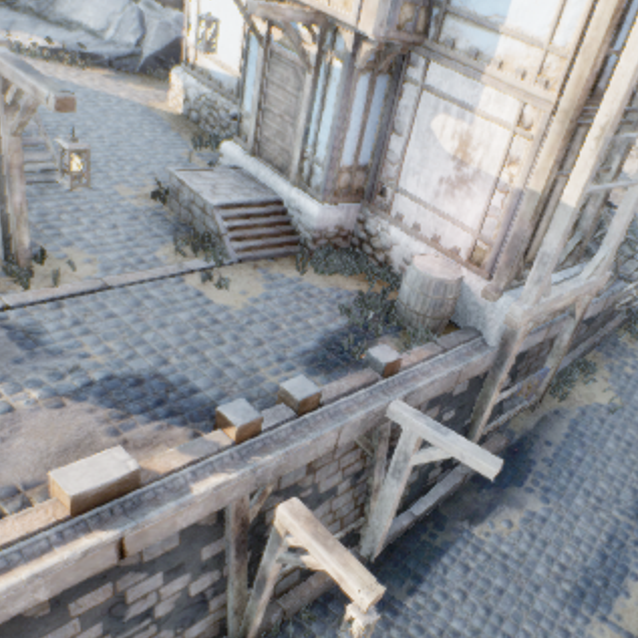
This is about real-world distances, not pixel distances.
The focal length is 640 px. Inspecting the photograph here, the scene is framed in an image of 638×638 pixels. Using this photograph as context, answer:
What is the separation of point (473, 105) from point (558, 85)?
1.52 metres

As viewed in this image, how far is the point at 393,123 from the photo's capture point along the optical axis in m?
12.1

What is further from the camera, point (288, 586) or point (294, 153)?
point (294, 153)

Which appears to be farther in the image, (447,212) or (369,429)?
(447,212)

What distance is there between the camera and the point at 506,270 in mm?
10781

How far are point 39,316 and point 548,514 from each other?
9468mm

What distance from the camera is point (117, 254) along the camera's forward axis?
37.6 ft

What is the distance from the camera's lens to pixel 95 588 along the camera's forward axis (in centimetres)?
688

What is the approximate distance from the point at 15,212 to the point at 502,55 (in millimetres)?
7483

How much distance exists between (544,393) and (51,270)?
9.95 meters

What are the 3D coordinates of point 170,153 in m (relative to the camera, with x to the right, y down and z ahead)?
(-3.25, -3.62, 15.95)

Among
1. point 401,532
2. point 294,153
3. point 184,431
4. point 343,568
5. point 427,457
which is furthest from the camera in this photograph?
point 294,153

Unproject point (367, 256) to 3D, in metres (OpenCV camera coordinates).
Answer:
(1.03, -1.16, 13.03)

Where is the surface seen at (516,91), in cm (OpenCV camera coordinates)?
(311, -345, 1019)

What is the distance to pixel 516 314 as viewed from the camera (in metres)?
10.5

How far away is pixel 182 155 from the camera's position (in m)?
16.0

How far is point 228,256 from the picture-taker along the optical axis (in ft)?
39.4

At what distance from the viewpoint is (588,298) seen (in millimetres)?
12598

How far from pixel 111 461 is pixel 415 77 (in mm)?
8245

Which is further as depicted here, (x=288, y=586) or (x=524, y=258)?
(x=524, y=258)

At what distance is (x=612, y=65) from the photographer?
34.1 feet

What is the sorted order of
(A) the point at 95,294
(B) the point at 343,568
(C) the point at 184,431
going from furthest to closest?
(A) the point at 95,294 > (C) the point at 184,431 > (B) the point at 343,568

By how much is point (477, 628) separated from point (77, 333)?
25.0ft
